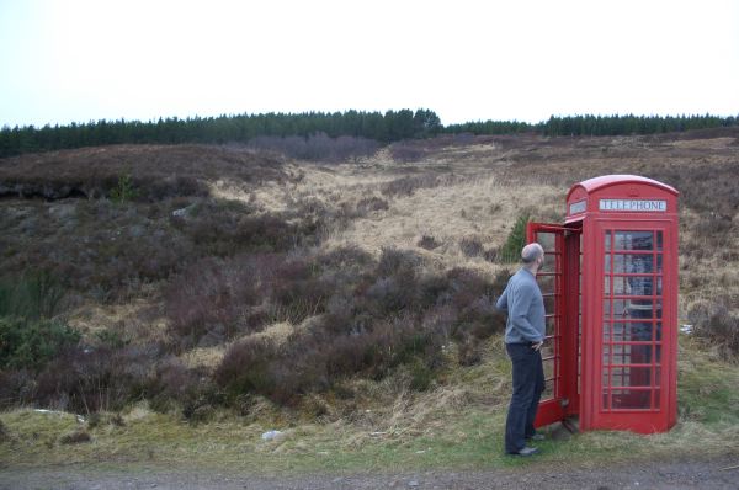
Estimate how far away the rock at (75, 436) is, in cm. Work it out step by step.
Edge pixels: (59, 441), (91, 436)
Actual span ≈ 35.7 cm
Span in pixels = √((91 - 59)² + (441 - 436)²) = 32 px
Focal length ≈ 700 px
Depth = focal length × actual span / span in pixels = 700 × 35.7 / 32 = 780.9 cm
